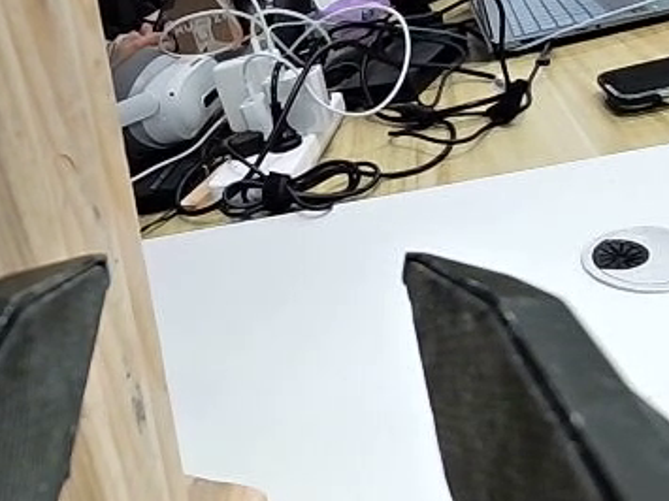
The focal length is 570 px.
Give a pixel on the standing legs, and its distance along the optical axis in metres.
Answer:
(51, 181), 0.118 metres

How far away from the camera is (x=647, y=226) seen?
0.361 meters

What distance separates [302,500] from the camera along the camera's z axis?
0.256 metres

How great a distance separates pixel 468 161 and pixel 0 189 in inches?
17.44

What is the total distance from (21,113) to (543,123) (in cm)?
49.9

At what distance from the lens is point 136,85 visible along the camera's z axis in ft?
2.055

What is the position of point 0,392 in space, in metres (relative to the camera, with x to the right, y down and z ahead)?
(-0.038, 0.016, 0.062)

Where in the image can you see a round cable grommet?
[647, 258]

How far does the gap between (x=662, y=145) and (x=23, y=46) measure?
436 millimetres

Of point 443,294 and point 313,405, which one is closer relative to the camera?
point 443,294

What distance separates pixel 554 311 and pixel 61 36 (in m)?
0.107

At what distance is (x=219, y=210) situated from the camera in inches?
21.10

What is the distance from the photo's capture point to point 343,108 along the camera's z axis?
67.4cm

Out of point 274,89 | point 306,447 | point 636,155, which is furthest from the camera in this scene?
point 274,89

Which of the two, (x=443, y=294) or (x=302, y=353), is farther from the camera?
(x=302, y=353)

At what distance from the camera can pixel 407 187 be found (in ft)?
1.633

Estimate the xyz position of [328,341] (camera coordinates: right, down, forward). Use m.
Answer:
(-0.004, 0.054, 0.340)

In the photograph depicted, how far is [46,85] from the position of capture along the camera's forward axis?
0.112m

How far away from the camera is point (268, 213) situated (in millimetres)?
509
